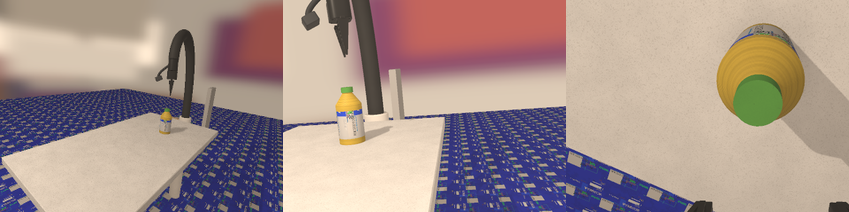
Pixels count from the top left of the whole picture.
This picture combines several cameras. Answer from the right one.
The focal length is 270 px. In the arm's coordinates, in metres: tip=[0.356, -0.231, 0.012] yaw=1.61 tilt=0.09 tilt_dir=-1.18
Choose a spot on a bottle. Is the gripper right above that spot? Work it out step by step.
Bottle: pixel (760, 70)
Spot straight below the gripper: (769, 116)
Error right in the picture: about -0.008 m
Error up in the picture: about 0.024 m
Picture right, in the arm's axes = (cos(yaw), sin(yaw)) = (cos(1.61), sin(1.61)) = (-0.039, 0.999)
Picture up, in the arm's axes = (-sin(yaw), cos(yaw)) = (-0.999, -0.039)
Move = error right * picture right + error up * picture up = -0.008 * (-0.039, 0.999) + 0.024 * (-0.999, -0.039) = (-0.024, -0.009) m
Target = tip + move = (0.356, -0.231) + (-0.024, -0.009) = (0.332, -0.240) m
Distance to move = sqrt((-0.024)^2 + (-0.009)^2) = 0.026 m
Lined up (within 0.02 m)? 0.026 >= 0.02, so no
